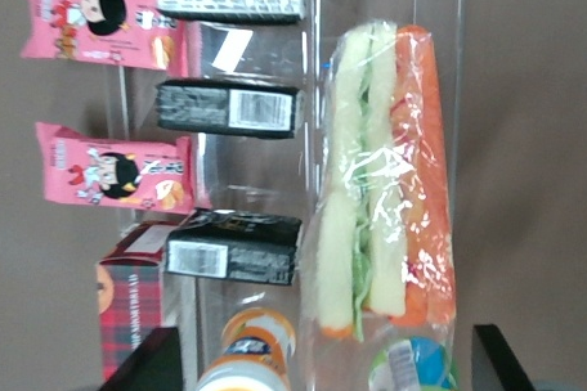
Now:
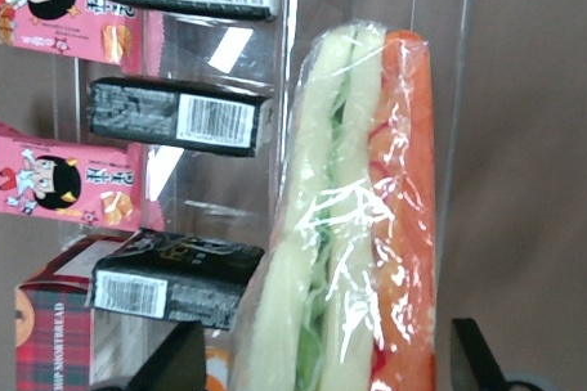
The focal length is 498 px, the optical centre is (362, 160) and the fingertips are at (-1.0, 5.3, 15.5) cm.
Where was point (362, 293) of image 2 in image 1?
[396, 226]
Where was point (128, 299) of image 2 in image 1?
[196, 263]
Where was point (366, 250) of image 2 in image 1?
[396, 194]
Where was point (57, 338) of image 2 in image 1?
[133, 305]
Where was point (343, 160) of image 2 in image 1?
[372, 130]
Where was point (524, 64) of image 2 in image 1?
[516, 46]
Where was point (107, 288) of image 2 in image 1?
[178, 255]
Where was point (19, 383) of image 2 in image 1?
[104, 345]
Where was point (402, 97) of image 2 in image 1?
[414, 79]
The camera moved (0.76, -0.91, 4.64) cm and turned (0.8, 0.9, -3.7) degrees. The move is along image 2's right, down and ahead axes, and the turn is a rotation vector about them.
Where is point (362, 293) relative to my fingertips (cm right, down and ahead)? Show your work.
In image 1: (396, 226)
Lens distortion: small
Corrected for the turn = (396, 226) rotated by (-0.8, -0.9, 3.7) degrees = (384, 235)
Disparity in y = 235 − 293 = -58 px
Pixels from centre = 235 − 160 = 75 px
Depth = (focal length × move down − pixels from centre × move ahead) / disparity = (498 × (-0.91) − 75 × 4.64) / (-58) = (-453.18 − 348) / (-58) = -801.18 / (-58) = 13.8 cm
Right of the camera = (x − centre x) × depth / focal length = (362 − 362) × 13.8 / 498 = 0.0 cm
Down from the camera = (y − centre y) × depth / focal length = (293 − 160) × 13.8 / 498 = 3.7 cm
From the fingertips = (right, down, depth) − fingertips = (0.0, 3.7, 13.8) − (-1.0, 5.3, 15.5) = (1.0, -1.6, -1.7) cm
Between the fingers? maybe
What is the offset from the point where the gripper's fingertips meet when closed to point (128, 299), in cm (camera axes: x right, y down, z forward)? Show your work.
In image 1: (196, 263)
Lens distortion: small
Corrected for the turn = (196, 263) rotated by (-0.8, -0.9, 3.7) degrees = (180, 260)
Disparity in x = 180 − 128 = 52 px
Pixels from centre = 180 − 362 = -182 px
Depth = (focal length × move right − pixels from centre × move ahead) / disparity = (498 × 0.76 − (-182) × 4.64) / 52 = (378.48 − (-844.48)) / 52 = 1222.96 / 52 = 23.5 cm
Right of the camera ≈ -11.2 cm
Down from the camera ≈ 6.6 cm
From the fingertips = (right, down, depth) − fingertips = (-11.2, 6.6, 23.5) − (-1.0, 5.3, 15.5) = (-10.2, 1.3, 8.0) cm
Between the fingers? no
